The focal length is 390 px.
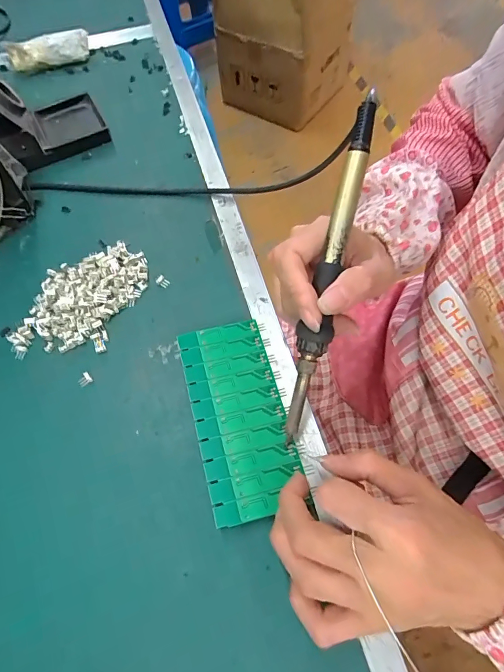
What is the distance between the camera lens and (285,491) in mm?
226

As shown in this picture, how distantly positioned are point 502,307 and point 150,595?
28.7cm

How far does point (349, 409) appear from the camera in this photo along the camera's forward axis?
41.1 centimetres

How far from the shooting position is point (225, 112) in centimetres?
162.0

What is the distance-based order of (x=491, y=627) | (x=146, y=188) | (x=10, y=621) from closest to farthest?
1. (x=491, y=627)
2. (x=10, y=621)
3. (x=146, y=188)

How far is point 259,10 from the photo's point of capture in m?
1.45

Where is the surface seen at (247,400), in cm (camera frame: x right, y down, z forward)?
(-0.4, 4.6, 27.1)

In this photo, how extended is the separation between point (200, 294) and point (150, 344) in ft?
0.20

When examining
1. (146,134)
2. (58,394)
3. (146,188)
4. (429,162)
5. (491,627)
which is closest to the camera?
(491,627)

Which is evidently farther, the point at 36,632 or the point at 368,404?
the point at 368,404

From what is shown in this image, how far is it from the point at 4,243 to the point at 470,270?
0.39 meters

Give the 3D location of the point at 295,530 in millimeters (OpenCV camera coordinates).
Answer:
(22, 101, 197)

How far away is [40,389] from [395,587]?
26.7 cm

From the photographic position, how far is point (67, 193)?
379 millimetres

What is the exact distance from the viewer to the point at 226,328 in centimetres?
29.8

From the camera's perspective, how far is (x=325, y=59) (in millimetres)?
1504

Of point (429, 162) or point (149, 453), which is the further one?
point (429, 162)

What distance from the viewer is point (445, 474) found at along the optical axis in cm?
35.9

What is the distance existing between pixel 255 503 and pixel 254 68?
1681 millimetres

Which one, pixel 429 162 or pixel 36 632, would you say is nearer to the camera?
pixel 36 632

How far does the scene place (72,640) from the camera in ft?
0.71

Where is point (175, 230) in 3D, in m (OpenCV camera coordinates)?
(-0.070, -0.096, 0.356)

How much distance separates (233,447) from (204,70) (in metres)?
1.88
